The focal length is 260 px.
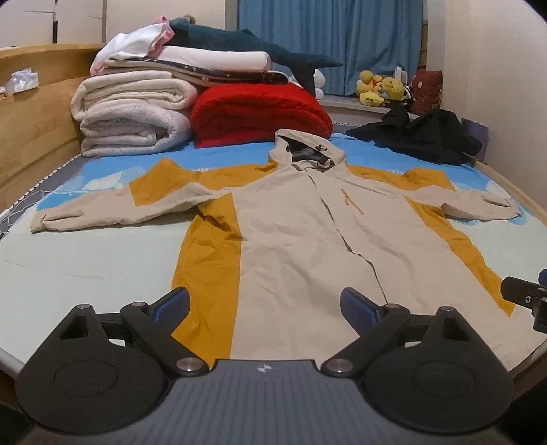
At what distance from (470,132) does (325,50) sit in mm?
1365

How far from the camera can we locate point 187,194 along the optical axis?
57.4 cm

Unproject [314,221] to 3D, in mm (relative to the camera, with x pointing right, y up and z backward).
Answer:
(98, 16, -521)

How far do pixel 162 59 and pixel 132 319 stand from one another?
1206 mm

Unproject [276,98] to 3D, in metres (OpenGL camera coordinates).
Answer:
(0.035, 0.506, -0.895)

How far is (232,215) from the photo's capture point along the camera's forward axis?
0.51m

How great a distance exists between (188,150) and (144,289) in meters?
0.77

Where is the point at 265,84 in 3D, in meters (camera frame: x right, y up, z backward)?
(-0.011, 0.624, -0.966)

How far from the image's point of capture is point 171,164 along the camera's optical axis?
624 millimetres

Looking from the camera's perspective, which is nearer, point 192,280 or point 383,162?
point 192,280

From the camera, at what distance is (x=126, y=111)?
2.810ft

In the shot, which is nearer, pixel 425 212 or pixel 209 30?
pixel 425 212

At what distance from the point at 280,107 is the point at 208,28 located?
24.12 inches

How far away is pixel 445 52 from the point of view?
1.10 metres

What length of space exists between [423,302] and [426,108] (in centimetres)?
163.5

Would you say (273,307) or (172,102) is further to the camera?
(172,102)

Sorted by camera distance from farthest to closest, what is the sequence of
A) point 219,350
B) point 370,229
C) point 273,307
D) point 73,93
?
point 73,93 > point 370,229 > point 273,307 > point 219,350

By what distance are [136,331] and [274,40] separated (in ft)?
7.63

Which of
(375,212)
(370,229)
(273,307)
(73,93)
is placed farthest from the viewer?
(73,93)

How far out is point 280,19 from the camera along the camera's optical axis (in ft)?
5.29

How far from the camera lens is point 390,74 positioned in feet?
5.88

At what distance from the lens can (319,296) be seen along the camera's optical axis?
1.128ft

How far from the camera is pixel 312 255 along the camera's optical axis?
1.312 feet
